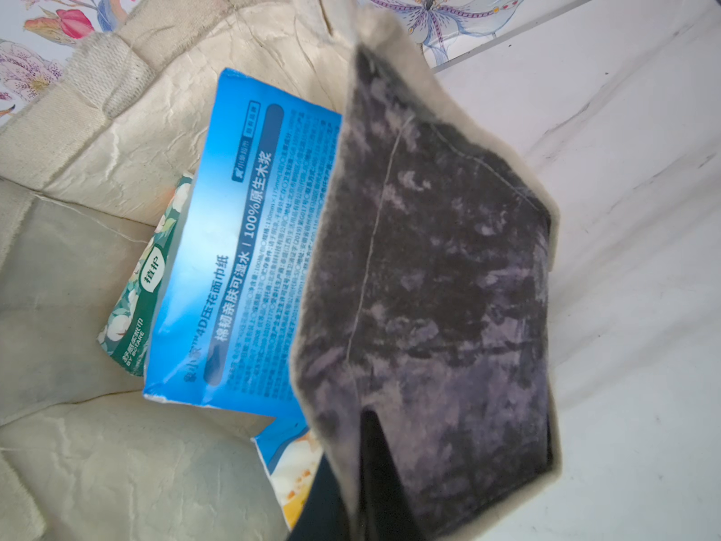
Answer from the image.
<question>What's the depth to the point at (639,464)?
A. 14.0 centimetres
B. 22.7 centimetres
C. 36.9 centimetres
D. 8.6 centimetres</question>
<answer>B.</answer>
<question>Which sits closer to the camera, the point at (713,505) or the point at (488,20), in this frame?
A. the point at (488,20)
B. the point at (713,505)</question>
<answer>B.</answer>
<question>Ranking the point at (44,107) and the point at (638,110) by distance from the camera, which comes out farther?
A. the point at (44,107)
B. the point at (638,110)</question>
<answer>B.</answer>
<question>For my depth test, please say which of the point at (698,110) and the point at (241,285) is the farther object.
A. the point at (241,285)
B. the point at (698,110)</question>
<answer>B.</answer>
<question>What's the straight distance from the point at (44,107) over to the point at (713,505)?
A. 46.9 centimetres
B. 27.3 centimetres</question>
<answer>A.</answer>
